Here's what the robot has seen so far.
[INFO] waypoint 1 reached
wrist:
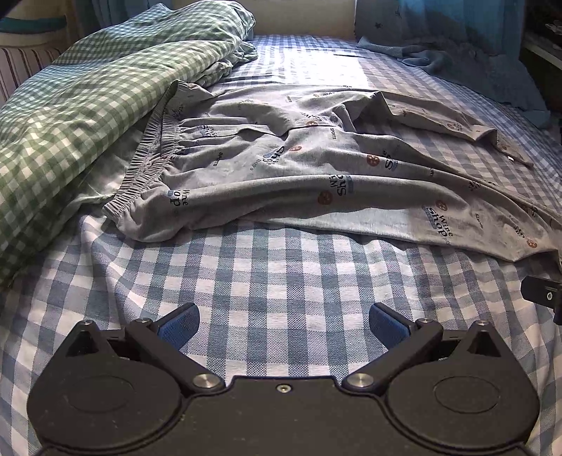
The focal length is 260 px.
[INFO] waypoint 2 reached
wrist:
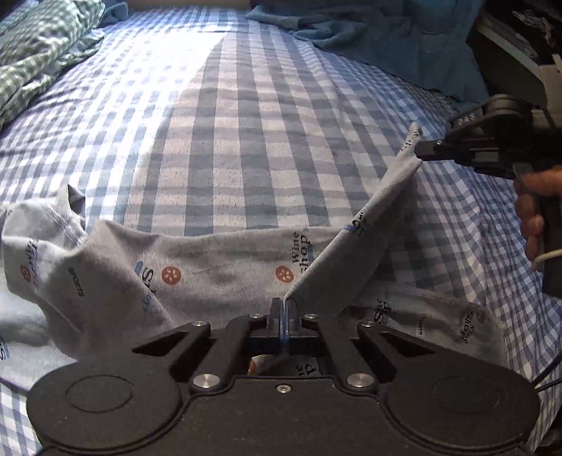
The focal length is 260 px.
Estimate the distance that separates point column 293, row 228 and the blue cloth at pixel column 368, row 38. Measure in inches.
Measured in 3D, the distance from point column 293, row 228 to the blue cloth at pixel column 368, row 38 is 32.6 in.
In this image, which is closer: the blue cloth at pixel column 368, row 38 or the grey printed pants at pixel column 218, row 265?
Weighing the blue cloth at pixel column 368, row 38 against the grey printed pants at pixel column 218, row 265 for camera distance, the nearer is the grey printed pants.
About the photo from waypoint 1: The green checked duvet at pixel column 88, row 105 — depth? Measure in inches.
The distance from the camera to the green checked duvet at pixel column 88, row 105 is 9.4 in.
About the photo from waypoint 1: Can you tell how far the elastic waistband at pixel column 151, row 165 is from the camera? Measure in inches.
The z-distance from the camera to the elastic waistband at pixel column 151, row 165 is 11.9 in.
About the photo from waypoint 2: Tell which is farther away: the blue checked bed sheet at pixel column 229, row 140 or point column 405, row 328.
Of the blue checked bed sheet at pixel column 229, row 140 and point column 405, row 328, the camera is farther from the blue checked bed sheet at pixel column 229, row 140.
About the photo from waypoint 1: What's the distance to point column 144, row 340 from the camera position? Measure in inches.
The distance from the camera to point column 144, row 340 is 3.0 in.
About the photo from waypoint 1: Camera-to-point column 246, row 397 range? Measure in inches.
Point column 246, row 397 has a depth from the camera of 2.1 in.
